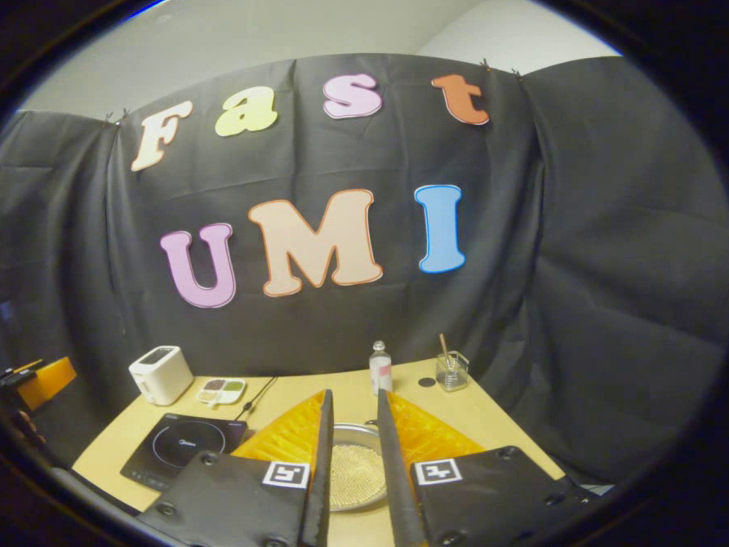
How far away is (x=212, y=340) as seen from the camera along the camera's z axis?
785mm

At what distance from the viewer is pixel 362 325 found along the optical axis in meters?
0.849

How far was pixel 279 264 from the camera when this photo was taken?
2.511 ft

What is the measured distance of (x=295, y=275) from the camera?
2.567 feet

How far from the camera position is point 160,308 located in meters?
0.743

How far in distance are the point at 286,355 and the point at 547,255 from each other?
1076 millimetres

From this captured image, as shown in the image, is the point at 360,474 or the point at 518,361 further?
the point at 518,361

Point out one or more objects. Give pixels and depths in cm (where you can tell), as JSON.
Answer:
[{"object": "small bottle", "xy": [380, 368], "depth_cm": 67.9}, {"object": "cooktop", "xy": [184, 443], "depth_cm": 38.2}, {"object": "round metal pot", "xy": [356, 470], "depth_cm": 39.3}, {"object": "stick", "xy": [443, 344]}]

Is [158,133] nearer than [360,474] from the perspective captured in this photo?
No

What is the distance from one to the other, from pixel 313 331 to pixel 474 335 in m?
0.610

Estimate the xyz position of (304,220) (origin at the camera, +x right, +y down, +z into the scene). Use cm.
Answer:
(-17.8, -17.9, 75.2)

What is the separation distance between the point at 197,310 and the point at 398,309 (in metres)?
0.696

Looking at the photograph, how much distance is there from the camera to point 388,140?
747 mm

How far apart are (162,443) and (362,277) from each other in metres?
0.811

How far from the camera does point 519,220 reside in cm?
89.5

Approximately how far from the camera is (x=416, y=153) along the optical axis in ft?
2.519

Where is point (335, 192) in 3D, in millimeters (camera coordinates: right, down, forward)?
(-84, -279, 754)

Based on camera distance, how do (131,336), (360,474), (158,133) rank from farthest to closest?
(131,336) → (158,133) → (360,474)
